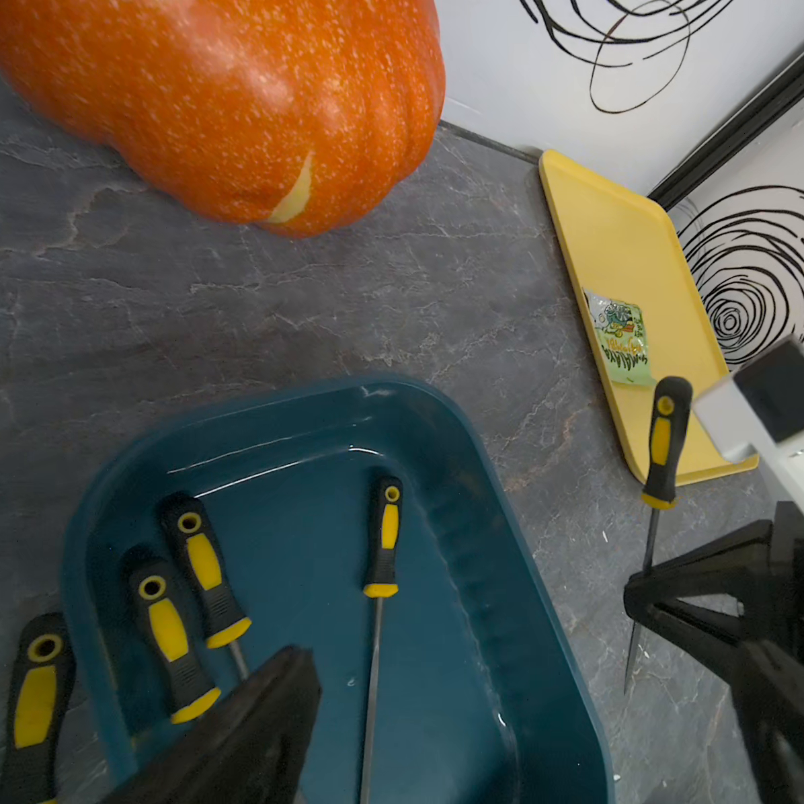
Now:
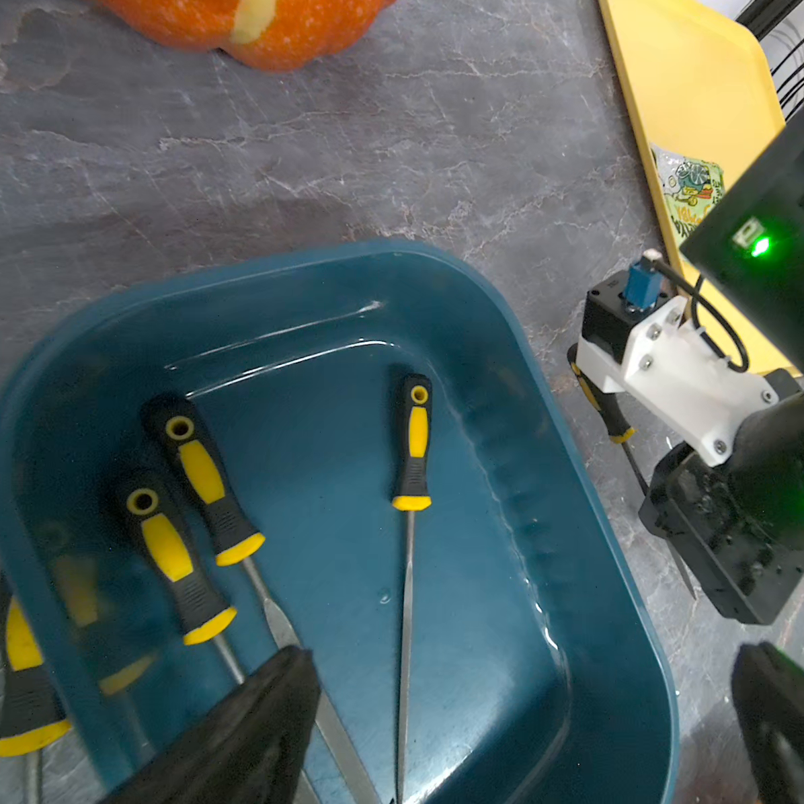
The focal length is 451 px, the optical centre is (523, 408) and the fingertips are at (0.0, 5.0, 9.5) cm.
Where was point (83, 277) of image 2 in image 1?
[116, 394]
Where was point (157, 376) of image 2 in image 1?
[174, 478]
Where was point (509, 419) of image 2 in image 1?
[468, 515]
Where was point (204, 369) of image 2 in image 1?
[213, 471]
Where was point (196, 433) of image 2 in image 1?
[202, 527]
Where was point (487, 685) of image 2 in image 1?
[442, 767]
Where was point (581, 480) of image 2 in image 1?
[529, 569]
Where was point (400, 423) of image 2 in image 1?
[375, 518]
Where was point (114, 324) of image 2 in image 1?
[165, 440]
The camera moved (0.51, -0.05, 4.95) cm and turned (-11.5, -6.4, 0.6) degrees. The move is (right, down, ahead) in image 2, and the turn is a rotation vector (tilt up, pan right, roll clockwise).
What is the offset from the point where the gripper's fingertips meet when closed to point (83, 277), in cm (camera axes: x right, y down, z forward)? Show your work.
Same point in image 1: (116, 394)
Lens distortion: small
With the camera's turn undone = (116, 394) rotated by (11.5, 6.4, -0.6) degrees = (190, 311)
Disparity in x = 190 - 83 = 107 px
Pixels from centre = 190 - 523 = -333 px
Depth = (focal length * move right - pixels from centre * move ahead) / disparity = (451 * 0.51 - (-333) * 4.95) / 107 = (230.01 - (-1648.35)) / 107 = 1878.36 / 107 = 17.6 cm
Right of the camera ≈ -17.2 cm
Down from the camera ≈ -4.8 cm
Offset = (right, down, depth) - fingertips = (-17.2, -4.8, 17.6) - (0.0, 5.0, 9.5) = (-17.2, -9.8, 8.1) cm
If I closed now, would that point be between the fingertips? no
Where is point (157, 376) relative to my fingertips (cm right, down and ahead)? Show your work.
Same point in image 1: (174, 478)
Lens distortion: small
With the camera's turn undone = (174, 478) rotated by (11.5, 6.4, -0.6) degrees = (252, 388)
Disparity in x = 252 - 157 = 95 px
Pixels from centre = 252 - 523 = -271 px
Depth = (focal length * move right - pixels from centre * move ahead) / disparity = (451 * 0.51 - (-271) * 4.95) / 95 = (230.01 - (-1341.45)) / 95 = 1571.46 / 95 = 16.5 cm
Right of the camera = (x - centre x) * depth / focal length = (157 - 523) * 16.5 / 451 = -13.4 cm
Down from the camera = (y - centre y) * depth / focal length = (376 - 408) * 16.5 / 451 = -1.2 cm
Offset = (right, down, depth) - fingertips = (-13.4, -1.2, 16.5) - (0.0, 5.0, 9.5) = (-13.4, -6.2, 7.0) cm
If I closed now, would that point be between the fingertips? no
